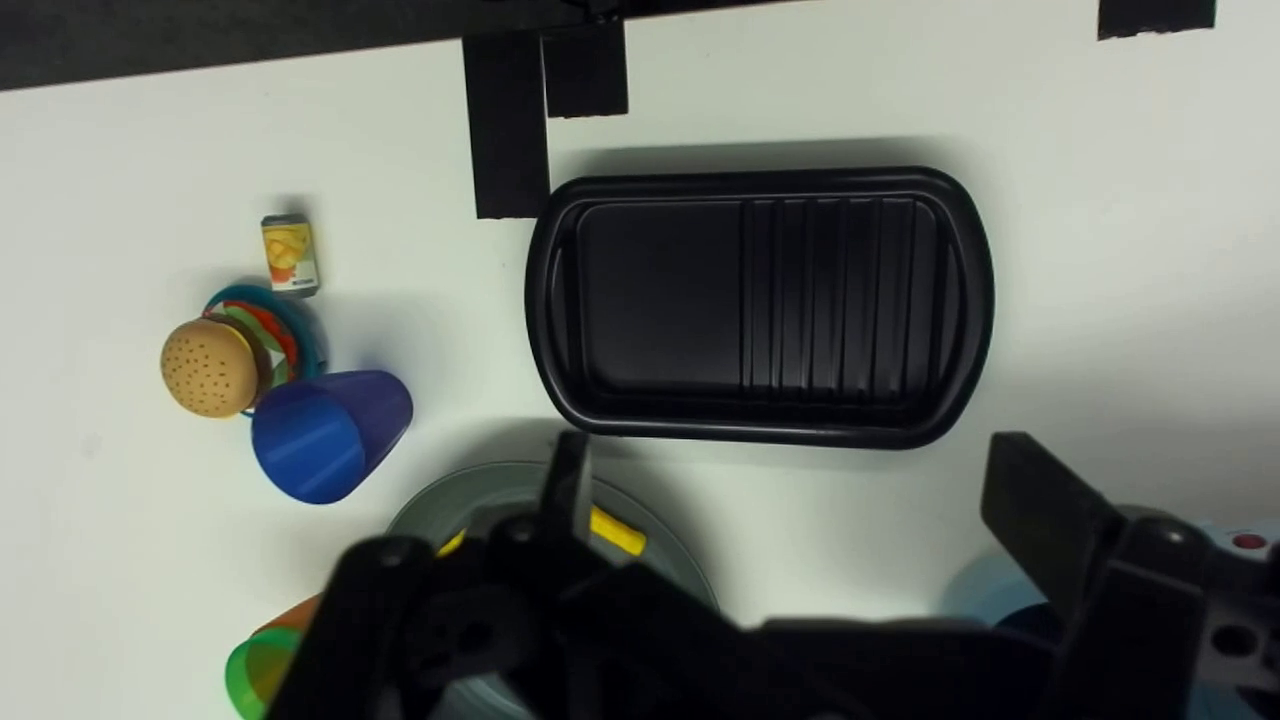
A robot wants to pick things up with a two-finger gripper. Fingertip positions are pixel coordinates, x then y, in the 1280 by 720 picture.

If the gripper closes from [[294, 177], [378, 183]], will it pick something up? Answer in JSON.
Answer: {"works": false, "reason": "misses"}

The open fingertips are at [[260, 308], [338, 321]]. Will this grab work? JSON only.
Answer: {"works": false, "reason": "misses"}

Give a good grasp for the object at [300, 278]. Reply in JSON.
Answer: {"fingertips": [[298, 199], [314, 308]]}

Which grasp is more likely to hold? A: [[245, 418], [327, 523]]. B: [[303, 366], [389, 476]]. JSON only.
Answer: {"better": "B", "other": "slips"}

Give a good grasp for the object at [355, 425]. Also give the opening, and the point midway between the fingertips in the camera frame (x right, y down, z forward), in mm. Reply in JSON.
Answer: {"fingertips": [[300, 369], [371, 489]], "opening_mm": 90, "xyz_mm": [-199, 44, 477]}

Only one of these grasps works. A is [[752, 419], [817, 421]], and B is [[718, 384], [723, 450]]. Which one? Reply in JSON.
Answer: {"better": "B", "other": "too_narrow"}

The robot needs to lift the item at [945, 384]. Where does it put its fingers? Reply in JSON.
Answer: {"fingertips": [[746, 389], [746, 448]]}

